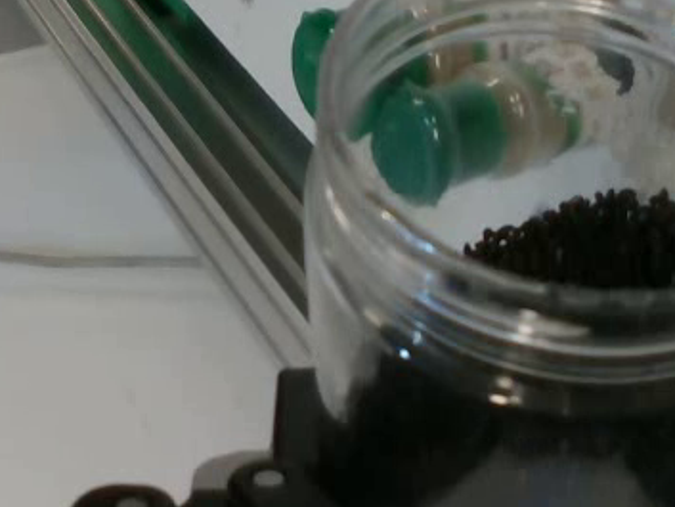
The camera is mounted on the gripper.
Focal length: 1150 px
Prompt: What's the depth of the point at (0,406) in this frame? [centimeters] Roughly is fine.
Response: 68 cm

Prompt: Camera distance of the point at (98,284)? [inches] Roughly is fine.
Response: 30 in

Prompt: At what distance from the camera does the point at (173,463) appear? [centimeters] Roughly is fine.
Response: 67 cm

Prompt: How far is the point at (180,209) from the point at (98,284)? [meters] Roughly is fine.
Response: 0.07 m

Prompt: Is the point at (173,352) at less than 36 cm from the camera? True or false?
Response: false

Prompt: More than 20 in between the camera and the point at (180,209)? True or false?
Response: true

